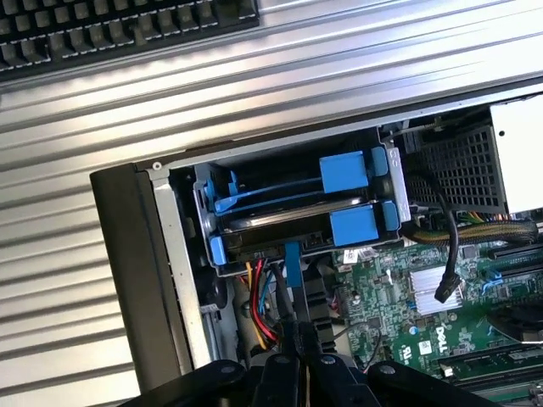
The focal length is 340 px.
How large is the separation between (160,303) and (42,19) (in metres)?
0.314

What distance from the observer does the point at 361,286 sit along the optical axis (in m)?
0.341

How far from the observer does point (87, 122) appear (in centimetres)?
36.0

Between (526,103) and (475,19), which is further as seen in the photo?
(475,19)

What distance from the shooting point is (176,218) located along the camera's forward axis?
0.188 metres

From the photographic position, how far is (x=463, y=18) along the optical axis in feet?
1.153

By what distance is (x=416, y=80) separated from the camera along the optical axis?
1.162 ft

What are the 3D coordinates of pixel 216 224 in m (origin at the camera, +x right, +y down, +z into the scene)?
(-0.036, 0.011, 0.226)

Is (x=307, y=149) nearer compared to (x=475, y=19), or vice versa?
(x=307, y=149)

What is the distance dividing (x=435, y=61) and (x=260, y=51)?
187 millimetres

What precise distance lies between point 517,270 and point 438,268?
3.12 inches

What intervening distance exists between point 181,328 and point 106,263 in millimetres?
221

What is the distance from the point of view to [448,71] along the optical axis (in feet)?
1.160

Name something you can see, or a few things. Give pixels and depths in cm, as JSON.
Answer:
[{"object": "disk", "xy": [293, 224], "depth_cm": 20.6}, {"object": "drive cage", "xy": [182, 213], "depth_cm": 19.2}]

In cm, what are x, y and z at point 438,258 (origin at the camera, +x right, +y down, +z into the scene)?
(17.0, 5.2, 33.8)

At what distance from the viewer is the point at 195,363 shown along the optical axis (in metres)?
0.192

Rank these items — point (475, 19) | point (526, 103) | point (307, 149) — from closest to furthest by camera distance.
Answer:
1. point (526, 103)
2. point (307, 149)
3. point (475, 19)

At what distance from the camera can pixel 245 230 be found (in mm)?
204
